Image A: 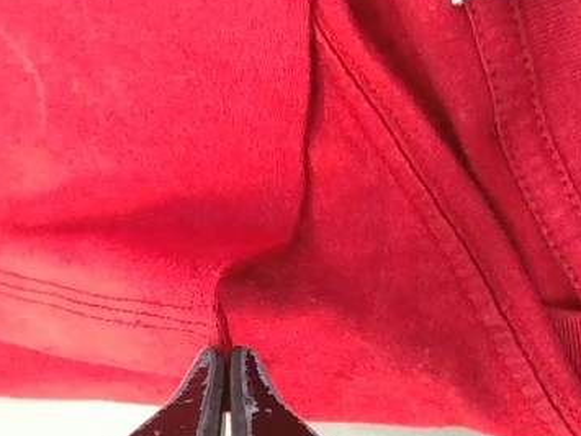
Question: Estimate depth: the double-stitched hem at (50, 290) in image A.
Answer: about 187 millimetres

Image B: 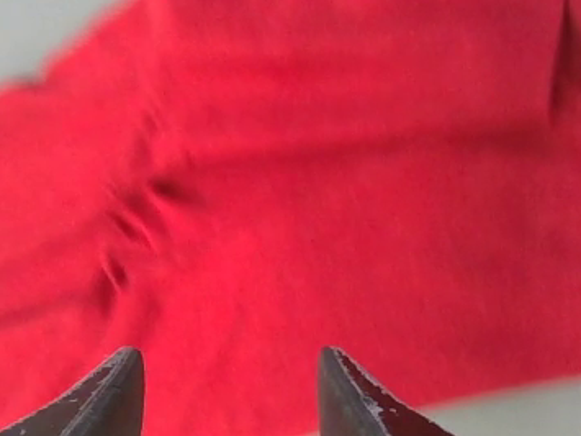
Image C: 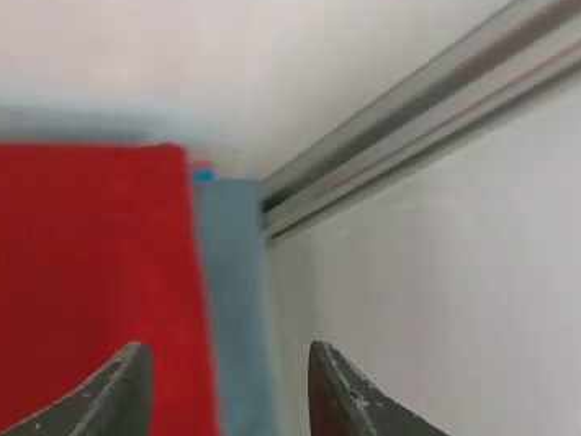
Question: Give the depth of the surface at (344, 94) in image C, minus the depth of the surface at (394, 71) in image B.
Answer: 48 millimetres

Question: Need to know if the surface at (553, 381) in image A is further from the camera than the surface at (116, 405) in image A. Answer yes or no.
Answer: no

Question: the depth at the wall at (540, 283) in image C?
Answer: about 278 millimetres

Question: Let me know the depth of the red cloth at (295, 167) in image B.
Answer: about 281 millimetres

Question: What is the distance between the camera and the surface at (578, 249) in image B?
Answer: about 225 millimetres

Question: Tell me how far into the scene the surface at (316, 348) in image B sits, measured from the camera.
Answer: about 273 millimetres

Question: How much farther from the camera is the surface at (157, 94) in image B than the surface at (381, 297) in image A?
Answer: 167 millimetres

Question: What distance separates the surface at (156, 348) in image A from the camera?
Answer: about 172 millimetres

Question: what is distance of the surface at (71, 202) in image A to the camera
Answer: about 186 millimetres

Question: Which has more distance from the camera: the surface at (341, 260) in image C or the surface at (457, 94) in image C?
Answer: the surface at (341, 260) in image C

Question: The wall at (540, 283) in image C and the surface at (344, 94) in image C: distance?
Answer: about 124 millimetres

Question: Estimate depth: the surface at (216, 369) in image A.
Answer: about 124 millimetres

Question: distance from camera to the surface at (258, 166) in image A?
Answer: about 161 millimetres

